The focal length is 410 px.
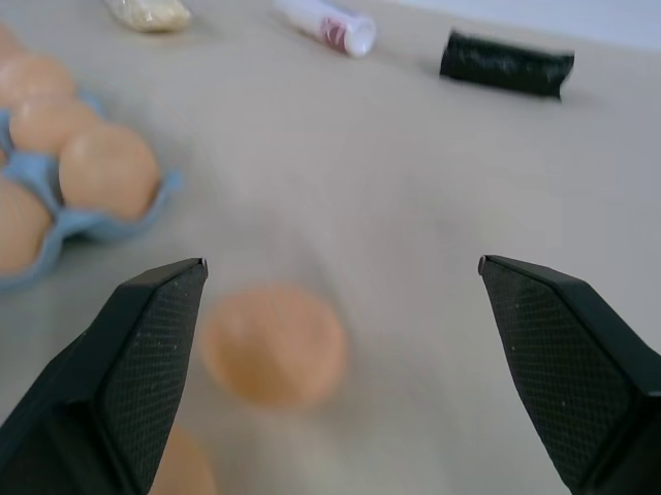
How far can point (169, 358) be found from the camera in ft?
0.251

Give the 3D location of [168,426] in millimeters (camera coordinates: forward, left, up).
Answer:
(76, 29, -34)

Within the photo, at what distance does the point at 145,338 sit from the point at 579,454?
2.91 inches

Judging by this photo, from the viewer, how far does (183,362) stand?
3.30 inches

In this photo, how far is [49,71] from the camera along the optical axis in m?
0.242

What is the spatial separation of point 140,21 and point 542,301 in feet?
1.477

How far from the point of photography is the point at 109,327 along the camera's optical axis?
6.4 cm

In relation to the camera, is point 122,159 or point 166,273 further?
point 122,159

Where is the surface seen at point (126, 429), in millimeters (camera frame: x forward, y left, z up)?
(62, 30, -28)

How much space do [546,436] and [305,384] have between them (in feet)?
0.246

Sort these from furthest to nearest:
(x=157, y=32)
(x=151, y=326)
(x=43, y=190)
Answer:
(x=157, y=32), (x=43, y=190), (x=151, y=326)

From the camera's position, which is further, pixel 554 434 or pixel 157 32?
pixel 157 32

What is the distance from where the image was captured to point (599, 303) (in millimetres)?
70

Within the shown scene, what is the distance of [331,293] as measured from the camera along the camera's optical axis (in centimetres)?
17.1

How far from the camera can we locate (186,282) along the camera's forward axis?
0.089m

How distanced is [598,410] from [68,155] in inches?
8.27

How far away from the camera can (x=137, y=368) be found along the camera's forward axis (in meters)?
0.064

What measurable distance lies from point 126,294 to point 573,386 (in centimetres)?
7.9

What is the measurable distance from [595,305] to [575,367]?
0.45 inches

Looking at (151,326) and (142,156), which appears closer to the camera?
(151,326)

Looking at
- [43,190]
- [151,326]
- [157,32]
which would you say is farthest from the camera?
[157,32]

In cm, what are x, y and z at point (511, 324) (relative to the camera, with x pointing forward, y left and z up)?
(8.9, -4.2, -1.8)

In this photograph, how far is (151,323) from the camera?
69 mm
